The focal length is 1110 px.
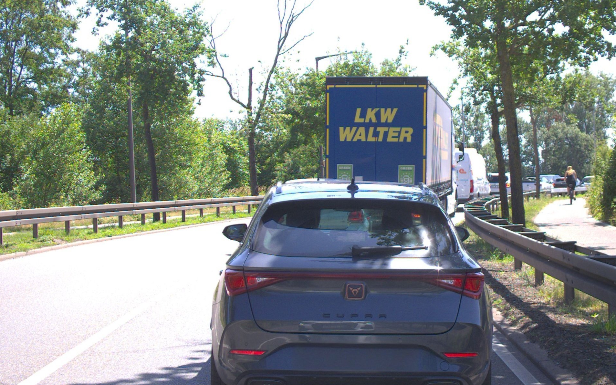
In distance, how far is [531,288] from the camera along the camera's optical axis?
13.2 meters

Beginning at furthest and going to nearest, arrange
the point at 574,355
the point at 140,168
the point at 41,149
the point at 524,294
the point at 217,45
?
the point at 41,149 > the point at 140,168 > the point at 217,45 > the point at 524,294 > the point at 574,355

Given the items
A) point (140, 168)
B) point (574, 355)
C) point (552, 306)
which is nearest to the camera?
point (574, 355)

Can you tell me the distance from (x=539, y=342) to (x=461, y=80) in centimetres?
2303

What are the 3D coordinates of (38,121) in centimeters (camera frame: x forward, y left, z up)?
(5056, 1232, 320)

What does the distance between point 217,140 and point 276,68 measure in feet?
35.9

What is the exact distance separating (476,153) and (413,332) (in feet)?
142

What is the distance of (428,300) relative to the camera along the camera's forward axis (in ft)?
19.5

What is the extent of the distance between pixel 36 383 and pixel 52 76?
2043 inches

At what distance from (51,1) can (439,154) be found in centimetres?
3643

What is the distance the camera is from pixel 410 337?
231 inches

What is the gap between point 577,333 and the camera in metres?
9.40

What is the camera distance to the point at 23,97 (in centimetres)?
5818

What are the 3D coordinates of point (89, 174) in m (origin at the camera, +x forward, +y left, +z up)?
(43.70, 8.63, 0.69)

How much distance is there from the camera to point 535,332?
999 cm

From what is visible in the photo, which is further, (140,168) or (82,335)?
(140,168)

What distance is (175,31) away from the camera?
1379 inches

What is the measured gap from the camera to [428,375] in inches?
234

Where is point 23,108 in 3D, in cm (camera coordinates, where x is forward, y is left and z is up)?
(5946, 1528, 451)

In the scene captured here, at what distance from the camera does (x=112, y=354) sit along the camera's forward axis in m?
9.14

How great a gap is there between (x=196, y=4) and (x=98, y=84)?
85.8 ft

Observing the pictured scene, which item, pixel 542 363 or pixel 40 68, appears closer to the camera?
pixel 542 363
